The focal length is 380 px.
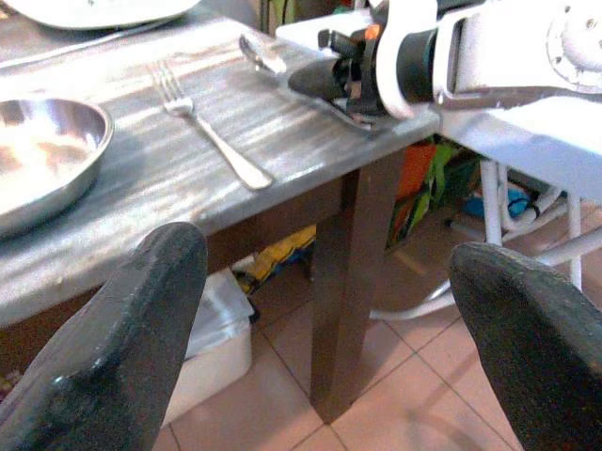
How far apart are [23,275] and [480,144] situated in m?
0.36

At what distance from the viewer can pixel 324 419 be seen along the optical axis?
794mm

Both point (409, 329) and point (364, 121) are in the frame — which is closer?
point (364, 121)

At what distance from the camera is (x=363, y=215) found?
0.38 meters

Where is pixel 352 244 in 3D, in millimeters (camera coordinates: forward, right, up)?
(408, 50, -21)

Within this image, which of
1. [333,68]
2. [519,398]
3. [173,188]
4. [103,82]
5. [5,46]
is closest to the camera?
[519,398]

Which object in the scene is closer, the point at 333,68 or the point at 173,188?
the point at 173,188

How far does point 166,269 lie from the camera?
75mm

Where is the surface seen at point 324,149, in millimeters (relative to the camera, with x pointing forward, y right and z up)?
(281, 15, 56)

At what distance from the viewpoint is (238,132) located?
0.30m

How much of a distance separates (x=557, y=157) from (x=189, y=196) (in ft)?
0.96

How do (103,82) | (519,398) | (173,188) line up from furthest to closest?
(103,82)
(173,188)
(519,398)

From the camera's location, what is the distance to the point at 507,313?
7.6cm

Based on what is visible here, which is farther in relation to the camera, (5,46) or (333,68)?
(5,46)

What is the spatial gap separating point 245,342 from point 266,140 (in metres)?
0.58

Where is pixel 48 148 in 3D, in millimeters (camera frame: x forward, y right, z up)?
(268, -182, 54)

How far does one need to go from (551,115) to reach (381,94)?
0.17 m

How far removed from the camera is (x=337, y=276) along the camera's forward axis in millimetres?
465

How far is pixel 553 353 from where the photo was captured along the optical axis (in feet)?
0.21

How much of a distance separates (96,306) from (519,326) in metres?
0.08

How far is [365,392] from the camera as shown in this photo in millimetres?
857

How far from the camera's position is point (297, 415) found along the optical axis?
820 mm

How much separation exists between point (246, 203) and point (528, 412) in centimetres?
19.5
